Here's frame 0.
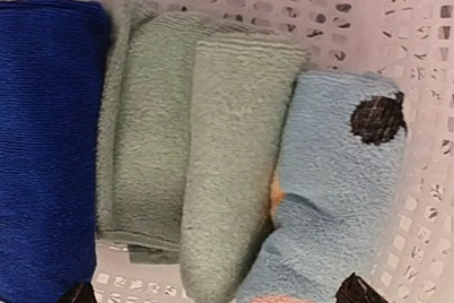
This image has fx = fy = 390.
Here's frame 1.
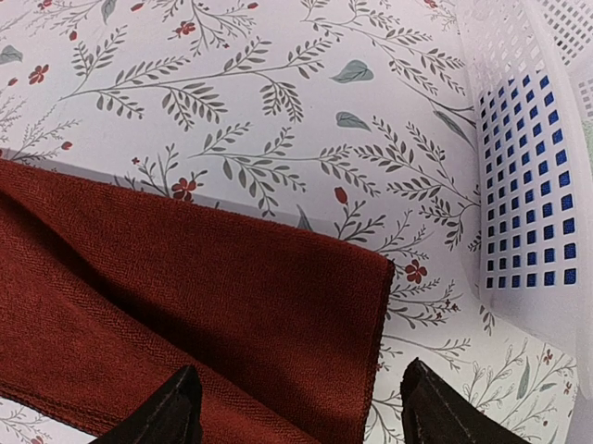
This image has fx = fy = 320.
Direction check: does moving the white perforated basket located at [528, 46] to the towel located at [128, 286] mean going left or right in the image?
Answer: Left.
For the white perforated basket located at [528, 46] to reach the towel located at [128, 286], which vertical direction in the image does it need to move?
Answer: Down.
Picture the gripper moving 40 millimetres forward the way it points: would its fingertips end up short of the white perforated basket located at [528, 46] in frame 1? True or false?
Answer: True.
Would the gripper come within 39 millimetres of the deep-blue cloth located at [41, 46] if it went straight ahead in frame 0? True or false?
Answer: False.
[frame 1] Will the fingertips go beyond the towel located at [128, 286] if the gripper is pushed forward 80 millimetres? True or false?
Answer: True.
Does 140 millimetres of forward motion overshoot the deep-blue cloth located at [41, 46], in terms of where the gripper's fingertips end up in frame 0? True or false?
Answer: True.
